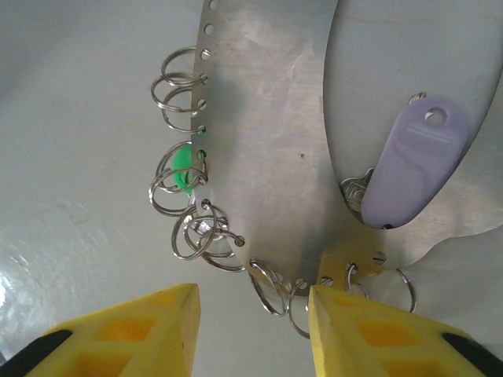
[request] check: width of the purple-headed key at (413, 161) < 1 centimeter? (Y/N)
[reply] N
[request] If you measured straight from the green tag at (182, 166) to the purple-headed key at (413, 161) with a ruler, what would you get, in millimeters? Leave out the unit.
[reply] 86
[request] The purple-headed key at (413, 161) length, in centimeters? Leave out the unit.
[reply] 4.7
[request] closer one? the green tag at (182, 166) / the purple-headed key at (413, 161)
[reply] purple-headed key
